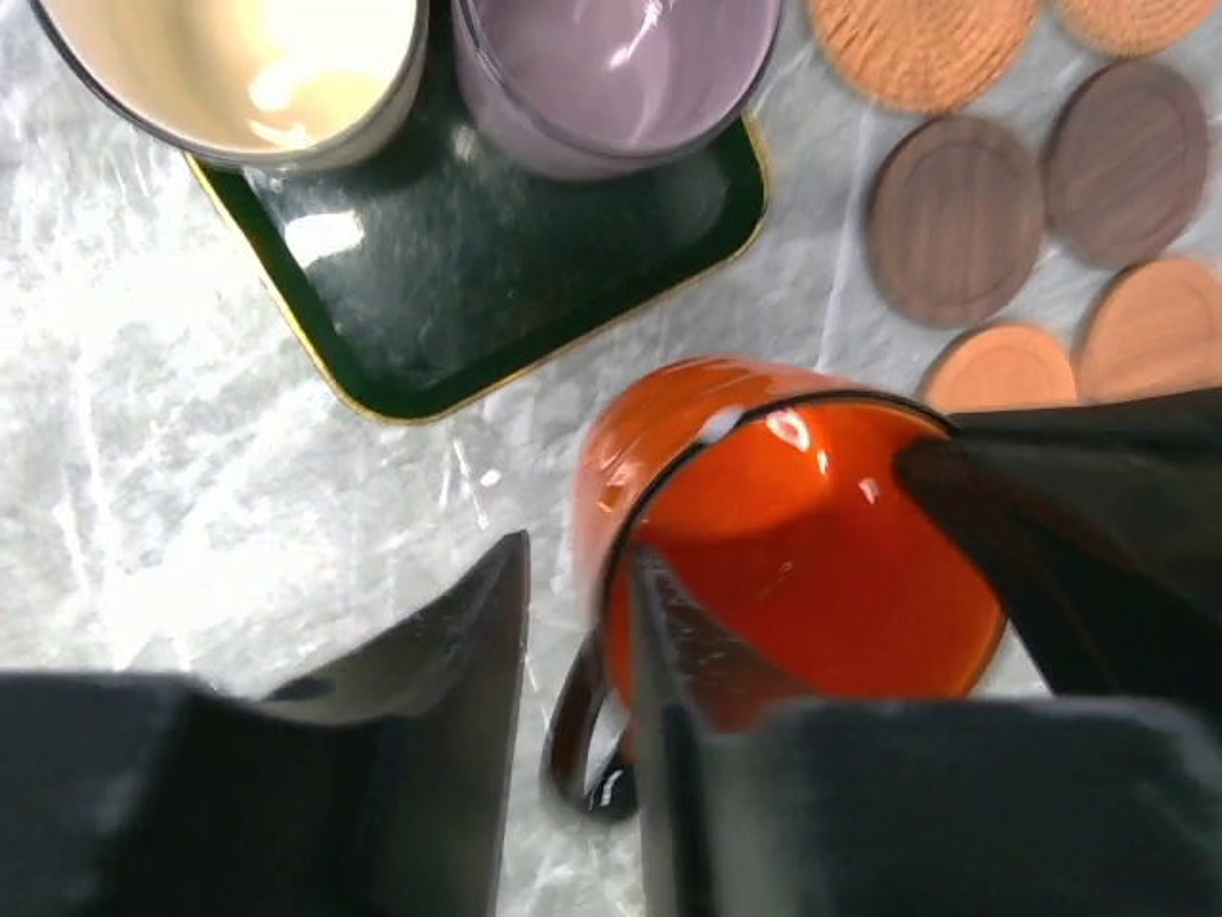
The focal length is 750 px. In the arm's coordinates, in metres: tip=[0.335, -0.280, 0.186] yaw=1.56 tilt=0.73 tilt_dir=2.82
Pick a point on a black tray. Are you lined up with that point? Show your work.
Black tray: at (440, 268)
Where the gripper would land if it went straight down: (490, 430)
Gap right in the picture ≈ -0.019 m
Gap up in the picture ≈ 0.064 m
Picture right, in the arm's axes = (cos(yaw), sin(yaw)) = (cos(1.56), sin(1.56)) = (0.011, 1.000)
Picture up, in the arm's axes = (-sin(yaw), cos(yaw)) = (-1.000, 0.011)
Move = gap right · picture right + gap up · picture up = -0.019 · (0.011, 1.000) + 0.064 · (-1.000, 0.011) = (-0.064, -0.018) m
Target = tip + move = (0.335, -0.280) + (-0.064, -0.018) = (0.271, -0.298) m
Distance to move = √((-0.064)² + (-0.018)²) = 0.066 m
Lined up (within 0.02 m)? 0.066 ≥ 0.02, so no
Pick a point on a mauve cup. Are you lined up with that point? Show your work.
Mauve cup: at (592, 90)
Where the gripper would land if it went straight down: (490, 430)
Gap right in the picture ≈ 0.038 m
Gap up in the picture ≈ 0.129 m
Picture right, in the arm's axes = (cos(yaw), sin(yaw)) = (cos(1.56), sin(1.56)) = (0.011, 1.000)
Picture up, in the arm's axes = (-sin(yaw), cos(yaw)) = (-1.000, 0.011)
Move = gap right · picture right + gap up · picture up = 0.038 · (0.011, 1.000) + 0.129 · (-1.000, 0.011) = (-0.129, 0.039) m
Target = tip + move = (0.335, -0.280) + (-0.129, 0.039) = (0.206, -0.241) m
Distance to move = √((-0.129)² + 0.039²) = 0.135 m
Lined up (within 0.02 m)? 0.135 ≥ 0.02, so no
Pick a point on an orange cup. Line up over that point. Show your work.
Orange cup: at (736, 467)
Where the gripper would land if it went straight down: (490, 430)
Gap right in the picture ≈ 0.048 m
Gap up in the picture ≈ 0.010 m, ignoring height (the point only appears below the landing spot because of the viewpoint)
Picture right, in the arm's axes = (cos(yaw), sin(yaw)) = (cos(1.56), sin(1.56)) = (0.011, 1.000)
Picture up, in the arm's axes = (-sin(yaw), cos(yaw)) = (-1.000, 0.011)
Move = gap right · picture right + gap up · picture up = 0.048 · (0.011, 1.000) + 0.010 · (-1.000, 0.011) = (-0.009, 0.048) m
Target = tip + move = (0.335, -0.280) + (-0.009, 0.048) = (0.326, -0.232) m
Distance to move = √((-0.009)² + 0.048²) = 0.049 m
Already lined up (within 0.02 m)? 0.049 ≥ 0.02, so no
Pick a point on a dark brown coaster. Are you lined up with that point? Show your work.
Dark brown coaster: at (957, 201)
Where the gripper would land if it went straight down: (490, 430)
Gap right in the picture ≈ 0.200 m
Gap up in the picture ≈ 0.098 m
Picture right, in the arm's axes = (cos(yaw), sin(yaw)) = (cos(1.56), sin(1.56)) = (0.011, 1.000)
Picture up, in the arm's axes = (-sin(yaw), cos(yaw)) = (-1.000, 0.011)
Move = gap right · picture right + gap up · picture up = 0.200 · (0.011, 1.000) + 0.098 · (-1.000, 0.011) = (-0.096, 0.201) m
Target = tip + move = (0.335, -0.280) + (-0.096, 0.201) = (0.239, -0.079) m
Distance to move = √((-0.096)² + 0.201²) = 0.223 m
Lined up (within 0.02 m)? 0.223 ≥ 0.02, so no
